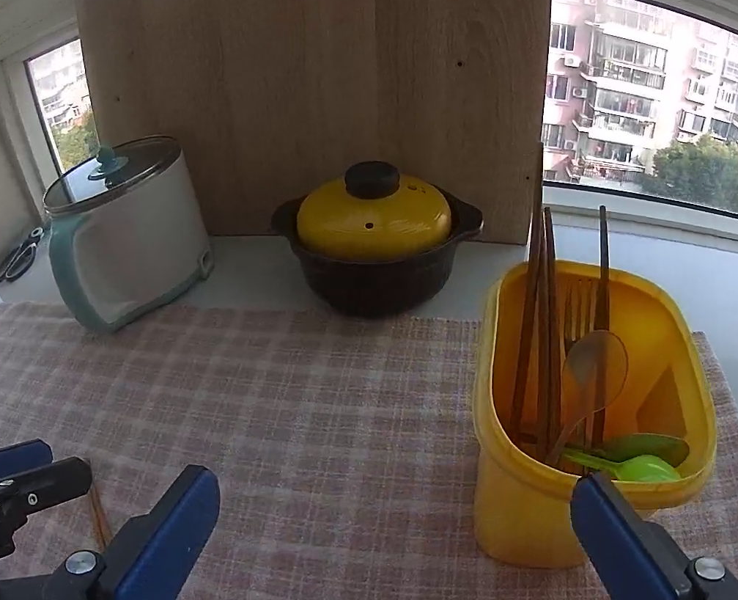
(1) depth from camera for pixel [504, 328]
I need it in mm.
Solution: 247 millimeters
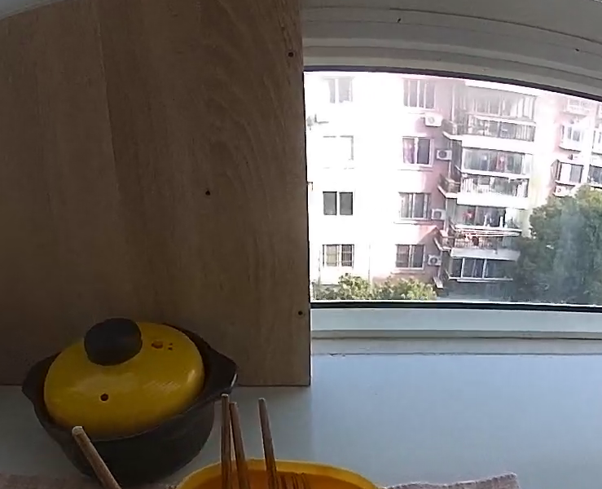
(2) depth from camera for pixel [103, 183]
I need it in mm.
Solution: 444 millimeters
